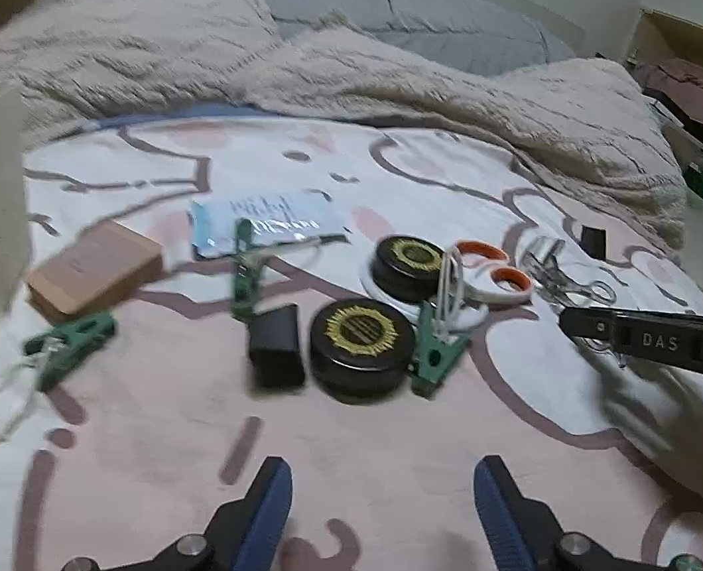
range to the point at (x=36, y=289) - 177 mm.
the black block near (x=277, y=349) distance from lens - 158 mm.
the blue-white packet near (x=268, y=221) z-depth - 258 mm.
